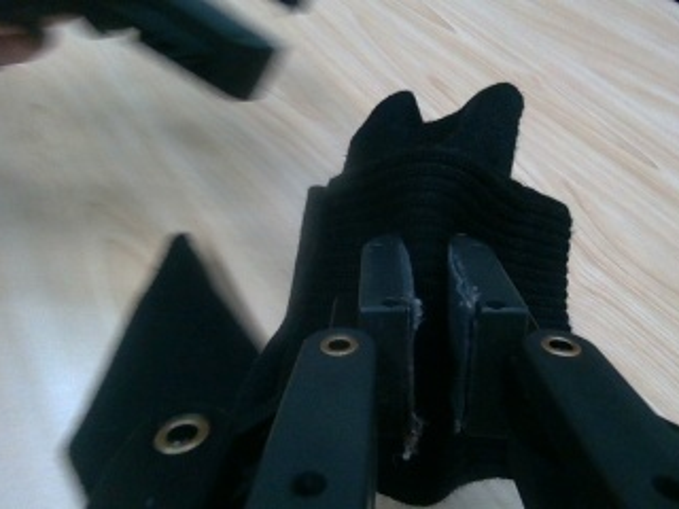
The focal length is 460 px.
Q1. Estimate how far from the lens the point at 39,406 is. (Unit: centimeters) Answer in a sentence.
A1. The point at 39,406 appears at a camera distance of 19.4 cm.

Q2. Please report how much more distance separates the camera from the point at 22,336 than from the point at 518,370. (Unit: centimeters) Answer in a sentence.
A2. In this image, the point at 22,336 is behind the point at 518,370 by roughly 14.4 cm.

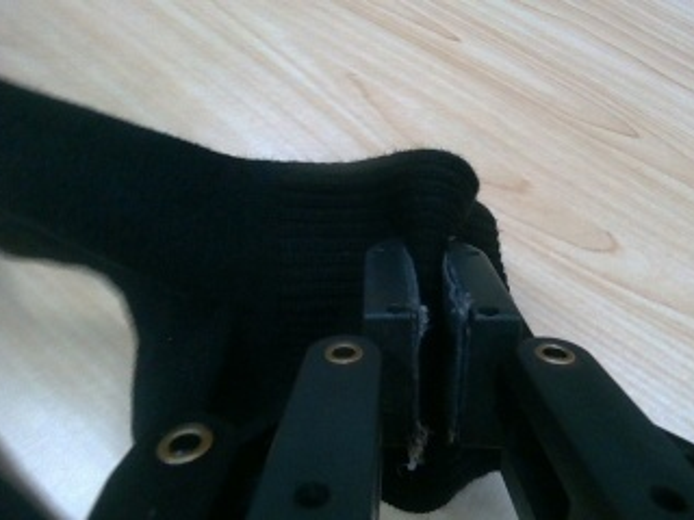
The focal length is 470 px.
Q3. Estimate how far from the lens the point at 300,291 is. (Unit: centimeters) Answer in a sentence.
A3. The point at 300,291 appears at a camera distance of 11.1 cm.

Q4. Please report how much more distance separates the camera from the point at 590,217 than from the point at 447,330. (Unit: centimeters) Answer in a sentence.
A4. In this image, the point at 590,217 is behind the point at 447,330 by roughly 10.2 cm.

